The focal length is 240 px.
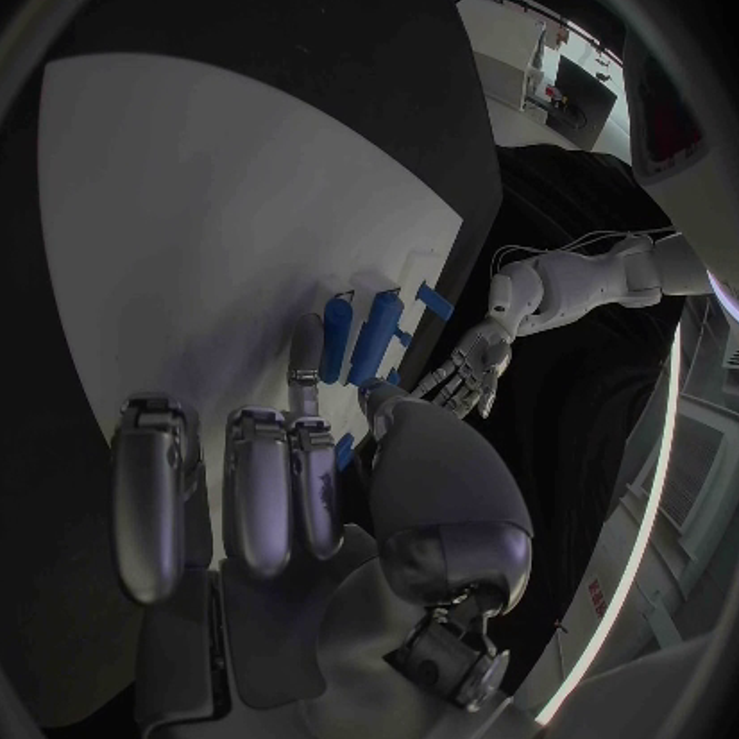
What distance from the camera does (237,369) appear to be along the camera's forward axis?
0.356 feet

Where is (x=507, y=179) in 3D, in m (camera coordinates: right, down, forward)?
(0.767, -0.825, 1.070)

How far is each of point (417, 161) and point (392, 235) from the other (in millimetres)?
49

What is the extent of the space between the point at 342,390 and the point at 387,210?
149 millimetres

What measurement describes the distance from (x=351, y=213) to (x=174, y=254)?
94 millimetres

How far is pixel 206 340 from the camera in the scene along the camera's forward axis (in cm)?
8.5

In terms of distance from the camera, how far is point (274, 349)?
12.6 centimetres

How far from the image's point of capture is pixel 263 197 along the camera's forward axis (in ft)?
0.255

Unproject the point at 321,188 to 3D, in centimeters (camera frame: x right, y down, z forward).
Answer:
(-2.1, -6.7, 9.9)

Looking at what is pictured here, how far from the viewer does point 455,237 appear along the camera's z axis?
33.1 cm

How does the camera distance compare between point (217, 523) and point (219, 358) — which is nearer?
point (219, 358)

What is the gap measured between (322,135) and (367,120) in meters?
0.032

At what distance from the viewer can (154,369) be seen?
6.8 centimetres

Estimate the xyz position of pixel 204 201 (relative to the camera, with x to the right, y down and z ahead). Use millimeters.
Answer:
(-51, -45, 59)

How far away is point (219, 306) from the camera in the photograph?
0.084 m

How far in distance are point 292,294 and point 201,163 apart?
0.227ft

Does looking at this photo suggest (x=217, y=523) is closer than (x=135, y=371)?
No

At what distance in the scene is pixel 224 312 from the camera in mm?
87

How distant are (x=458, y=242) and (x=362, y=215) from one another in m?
0.300

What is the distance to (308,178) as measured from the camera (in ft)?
0.297

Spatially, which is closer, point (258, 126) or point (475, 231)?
point (258, 126)

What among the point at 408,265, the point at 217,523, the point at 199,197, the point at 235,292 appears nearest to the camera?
the point at 199,197

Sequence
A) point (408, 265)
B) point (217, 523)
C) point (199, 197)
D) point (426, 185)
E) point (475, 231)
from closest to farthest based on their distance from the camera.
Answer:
point (199, 197)
point (217, 523)
point (426, 185)
point (408, 265)
point (475, 231)
